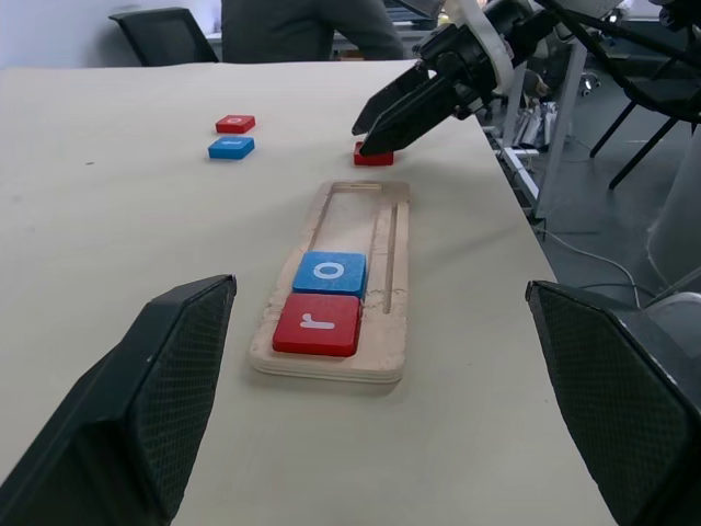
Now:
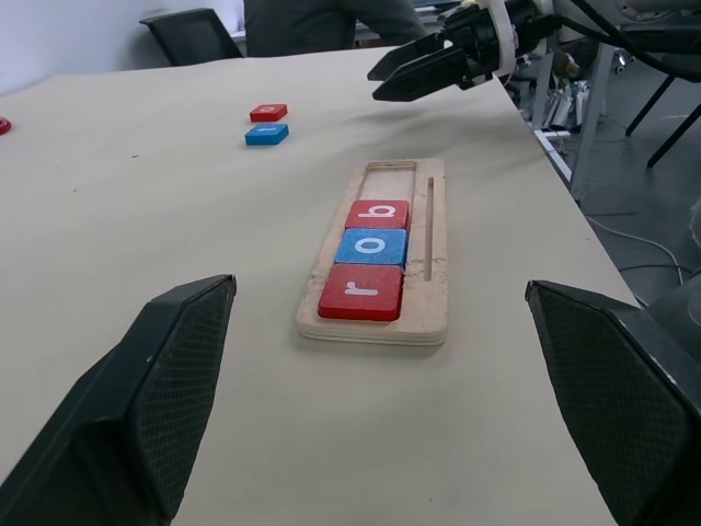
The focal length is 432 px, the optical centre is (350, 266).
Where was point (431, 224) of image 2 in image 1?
[393, 251]
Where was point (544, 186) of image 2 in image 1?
[508, 215]
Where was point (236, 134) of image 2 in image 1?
[199, 145]
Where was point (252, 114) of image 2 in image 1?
[218, 125]
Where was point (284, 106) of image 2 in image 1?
[252, 118]
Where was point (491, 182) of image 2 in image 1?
[456, 208]
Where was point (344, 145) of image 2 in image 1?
[312, 161]
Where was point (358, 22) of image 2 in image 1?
[337, 32]
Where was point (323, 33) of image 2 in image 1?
[299, 41]
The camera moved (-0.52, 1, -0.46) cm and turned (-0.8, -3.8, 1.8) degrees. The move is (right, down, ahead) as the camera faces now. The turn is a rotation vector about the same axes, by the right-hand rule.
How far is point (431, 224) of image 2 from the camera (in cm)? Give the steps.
Same point in image 1: (393, 251)
Lens distortion: small
With the camera's turn undone = (393, 251) rotated by (0.8, 3.8, -1.8) degrees = (422, 243)
Disparity in y = 243 - 224 = 19 px
Pixels from centre = 243 - 266 = -23 px
Depth = (focal length * move down - pixels from centre * move ahead) / disparity = (432 * 1 - (-23) * (-0.46)) / 19 = (432 - 10.58) / 19 = 421.42 / 19 = 22.2 cm
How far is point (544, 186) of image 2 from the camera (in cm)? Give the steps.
Same point in image 1: (508, 215)
Lens distortion: small
With the camera's turn undone = (508, 215) rotated by (0.8, 3.8, -1.8) degrees = (540, 202)
Disparity in y = 202 - 186 = 16 px
Pixels from centre = 202 - 266 = -64 px
Depth = (focal length * move down - pixels from centre * move ahead) / disparity = (432 * 1 - (-64) * (-0.46)) / 16 = (432 - 29.44) / 16 = 402.56 / 16 = 25.2 cm
